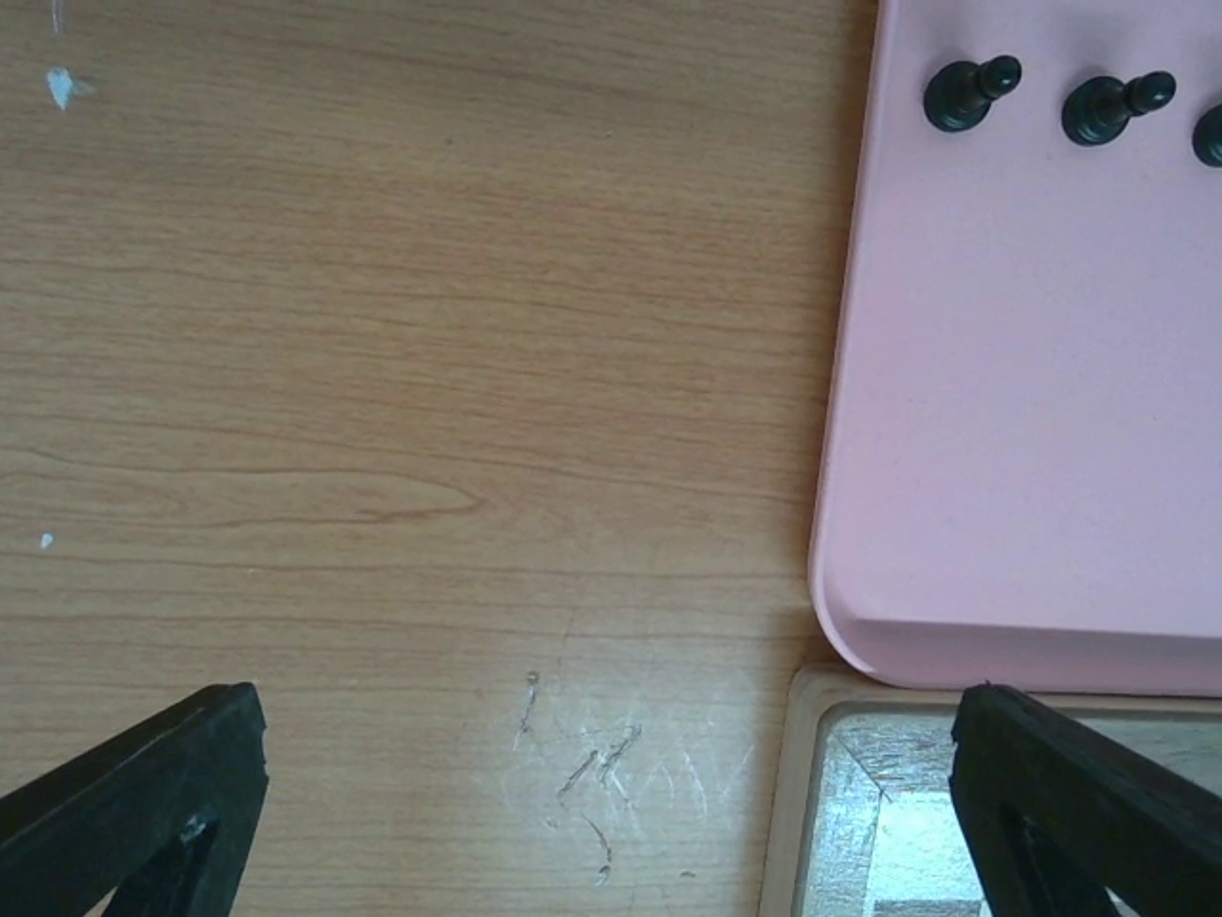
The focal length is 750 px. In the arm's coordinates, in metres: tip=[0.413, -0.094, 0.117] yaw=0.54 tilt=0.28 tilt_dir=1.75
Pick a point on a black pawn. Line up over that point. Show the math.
Black pawn: pixel (961, 94)
Going straight down, the gripper lands at: (569, 528)
Error right in the picture ~ 0.092 m
Error up in the picture ~ 0.106 m
Picture right, in the arm's axes = (cos(yaw), sin(yaw)) = (cos(0.54), sin(0.54)) = (0.858, 0.514)
Picture up, in the arm's axes = (-sin(yaw), cos(yaw)) = (-0.514, 0.858)
Move = error right * picture right + error up * picture up = 0.092 * (0.858, 0.514) + 0.106 * (-0.514, 0.858) = (0.024, 0.138) m
Target = tip + move = (0.413, -0.094) + (0.024, 0.138) = (0.437, 0.044) m
Distance to move = sqrt(0.024**2 + 0.138**2) = 0.140 m
Lined up before moving (within 0.02 m)? 0.140 >= 0.02, so no
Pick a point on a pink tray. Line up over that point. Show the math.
Pink tray: pixel (1020, 511)
Going straight down, the gripper lands at: (569, 528)
Error right in the picture ~ 0.123 m
Error up in the picture ~ 0.002 m
Picture right, in the arm's axes = (cos(yaw), sin(yaw)) = (cos(0.54), sin(0.54)) = (0.858, 0.514)
Picture up, in the arm's axes = (-sin(yaw), cos(yaw)) = (-0.514, 0.858)
Move = error right * picture right + error up * picture up = 0.123 * (0.858, 0.514) + 0.002 * (-0.514, 0.858) = (0.105, 0.065) m
Target = tip + move = (0.413, -0.094) + (0.105, 0.065) = (0.518, -0.029) m
Distance to move = sqrt(0.105**2 + 0.065**2) = 0.123 m
Lined up before moving (within 0.02 m)? 0.123 >= 0.02, so no
